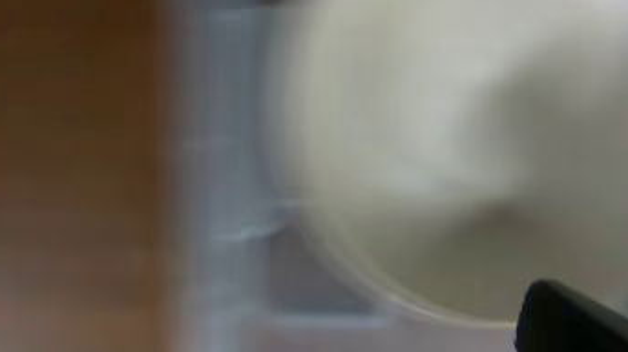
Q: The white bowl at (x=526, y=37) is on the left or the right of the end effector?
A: Right.
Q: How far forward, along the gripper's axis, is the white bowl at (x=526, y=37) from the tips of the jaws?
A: Roughly 21.0 centimeters.
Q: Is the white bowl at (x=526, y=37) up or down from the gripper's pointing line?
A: Down.
